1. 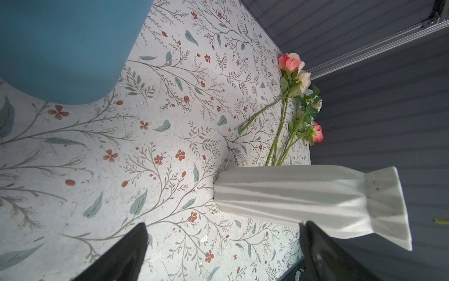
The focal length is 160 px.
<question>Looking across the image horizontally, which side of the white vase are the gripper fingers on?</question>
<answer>left</answer>
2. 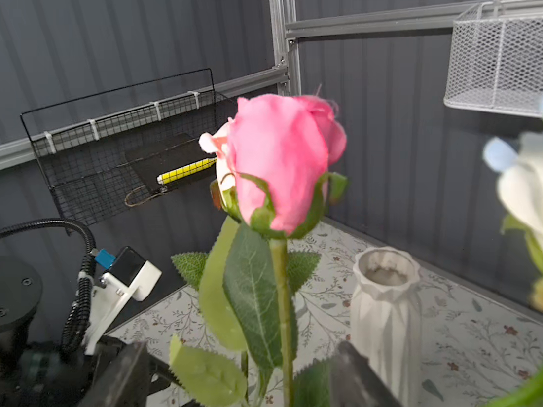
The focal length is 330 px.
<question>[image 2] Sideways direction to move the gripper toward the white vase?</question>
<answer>right</answer>
